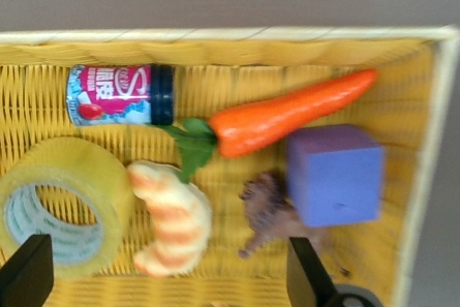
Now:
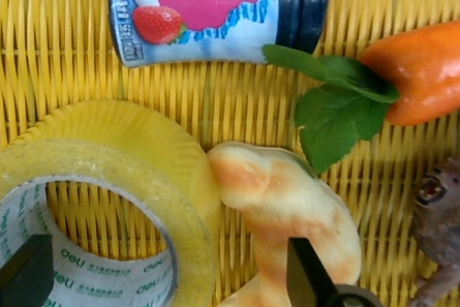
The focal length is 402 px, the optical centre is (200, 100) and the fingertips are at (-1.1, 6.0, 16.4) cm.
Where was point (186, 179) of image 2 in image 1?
[106, 185]
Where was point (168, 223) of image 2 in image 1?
[96, 208]
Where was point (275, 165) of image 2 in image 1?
[161, 176]
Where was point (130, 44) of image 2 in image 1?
[77, 120]
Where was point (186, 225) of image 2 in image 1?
[105, 209]
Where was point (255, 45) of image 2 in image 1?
[140, 122]
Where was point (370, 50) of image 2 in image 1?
[212, 116]
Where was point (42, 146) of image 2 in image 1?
[33, 168]
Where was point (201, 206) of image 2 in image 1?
[114, 199]
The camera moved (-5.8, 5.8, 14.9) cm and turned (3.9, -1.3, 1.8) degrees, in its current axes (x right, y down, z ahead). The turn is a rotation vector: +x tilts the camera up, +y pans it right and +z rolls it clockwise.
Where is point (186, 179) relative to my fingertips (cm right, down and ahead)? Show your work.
Match in image 1: (106, 185)
Lens distortion: small
With the camera's turn undone = (106, 185) rotated by (-3.9, 1.3, -1.8) degrees = (117, 216)
Disparity in x = 117 - 186 = -69 px
Pixels from centre = 117 - 200 = -83 px
Depth = (focal length * move right - pixels from centre * move ahead) / disparity = (402 * (-5.8) - (-83) * 14.9) / (-69) = (-2331.6 - (-1236.7)) / (-69) = -1094.9 / (-69) = 15.9 cm
Right of the camera = (x - centre x) * depth / focal length = (186 - 200) * 15.9 / 402 = -0.6 cm
Down from the camera = (y - centre y) * depth / focal length = (179 - 100) * 15.9 / 402 = 3.1 cm
From the fingertips = (right, down, depth) - fingertips = (-0.6, 3.1, 15.9) - (-1.1, 6.0, 16.4) = (0.5, -2.9, -0.5) cm
Between the fingers? no
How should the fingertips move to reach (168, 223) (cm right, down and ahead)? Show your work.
Match in image 1: (96, 208)
Lens distortion: small
With the camera's turn undone = (96, 208) rotated by (-3.9, 1.3, -1.8) degrees = (108, 240)
Disparity in x = 108 - 168 = -60 px
Pixels from centre = 108 - 200 = -92 px
Depth = (focal length * move right - pixels from centre * move ahead) / disparity = (402 * (-5.8) - (-92) * 14.9) / (-60) = (-2331.6 - (-1370.8)) / (-60) = -960.8 / (-60) = 16.0 cm
Right of the camera = (x - centre x) * depth / focal length = (168 - 200) * 16.0 / 402 = -1.3 cm
Down from the camera = (y - centre y) * depth / focal length = (223 - 100) * 16.0 / 402 = 4.9 cm
From the fingertips = (right, down, depth) - fingertips = (-1.3, 4.9, 16.0) - (-1.1, 6.0, 16.4) = (-0.2, -1.1, -0.4) cm
Between the fingers? maybe
